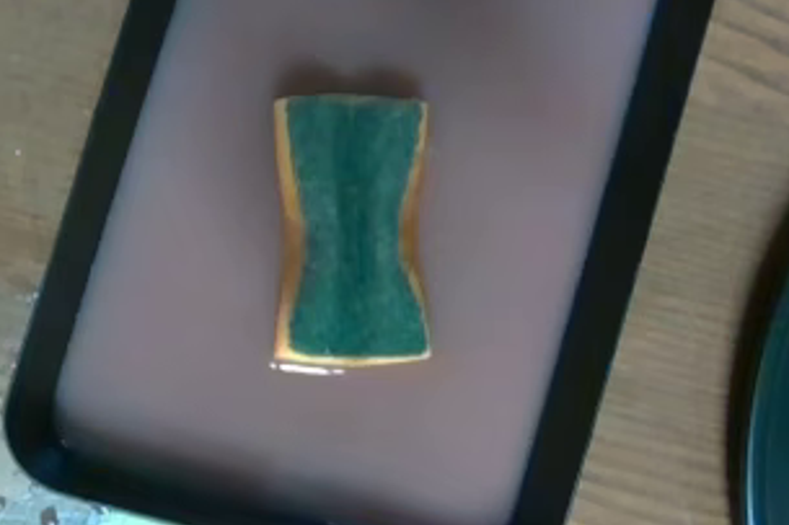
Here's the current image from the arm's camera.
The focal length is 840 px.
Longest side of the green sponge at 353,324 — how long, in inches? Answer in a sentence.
Physically, the green sponge at 353,324 is about 3.6 inches in length.
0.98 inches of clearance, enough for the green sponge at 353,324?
No.
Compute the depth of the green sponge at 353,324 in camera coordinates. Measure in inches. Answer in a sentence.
The distance between the lens and the green sponge at 353,324 is 11.3 inches.
